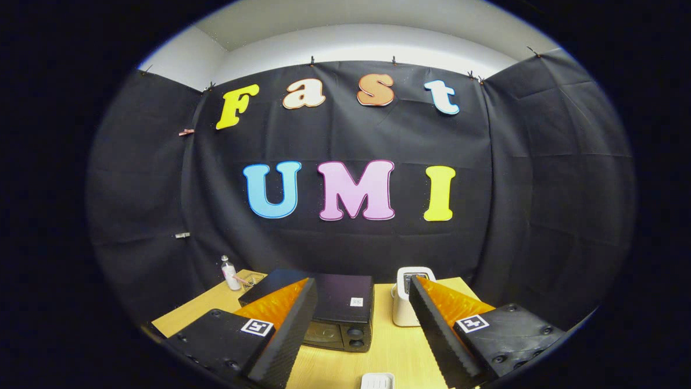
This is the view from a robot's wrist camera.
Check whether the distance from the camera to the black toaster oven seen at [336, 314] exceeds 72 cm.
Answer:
No.
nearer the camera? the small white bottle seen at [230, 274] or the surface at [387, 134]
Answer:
The small white bottle seen at [230, 274].
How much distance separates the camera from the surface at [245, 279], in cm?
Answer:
73.1 cm.
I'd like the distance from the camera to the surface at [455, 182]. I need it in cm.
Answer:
90.1 cm.
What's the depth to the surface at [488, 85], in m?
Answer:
0.777 m.
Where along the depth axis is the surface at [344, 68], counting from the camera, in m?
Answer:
0.913 m.
